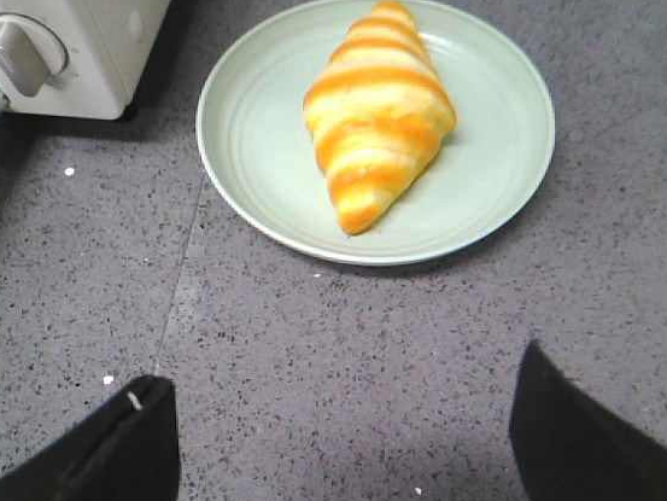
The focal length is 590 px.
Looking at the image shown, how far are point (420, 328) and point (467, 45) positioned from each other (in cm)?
18.7

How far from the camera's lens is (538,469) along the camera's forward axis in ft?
0.34

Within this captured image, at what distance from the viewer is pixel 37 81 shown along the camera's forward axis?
0.29m

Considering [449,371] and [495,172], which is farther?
[495,172]

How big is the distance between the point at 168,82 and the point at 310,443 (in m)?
0.24

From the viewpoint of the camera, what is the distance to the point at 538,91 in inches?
13.30

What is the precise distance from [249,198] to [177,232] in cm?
4.6

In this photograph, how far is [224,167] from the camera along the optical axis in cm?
32.5

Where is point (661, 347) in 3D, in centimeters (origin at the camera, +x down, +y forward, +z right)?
(4.6, 28.8, 15.7)

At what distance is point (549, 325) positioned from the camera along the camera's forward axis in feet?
0.97

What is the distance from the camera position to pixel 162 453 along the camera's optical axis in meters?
0.11

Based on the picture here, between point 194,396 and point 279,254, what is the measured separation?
0.09m

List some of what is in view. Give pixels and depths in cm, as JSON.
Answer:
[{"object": "bread", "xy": [378, 108], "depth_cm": 30.6}]

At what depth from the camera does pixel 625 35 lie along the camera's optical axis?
1.301 feet

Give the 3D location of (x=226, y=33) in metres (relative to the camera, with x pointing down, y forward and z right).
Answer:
(-0.148, 0.406, -0.073)

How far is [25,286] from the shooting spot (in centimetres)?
31.1

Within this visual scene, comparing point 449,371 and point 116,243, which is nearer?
point 449,371

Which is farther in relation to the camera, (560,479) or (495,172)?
(495,172)
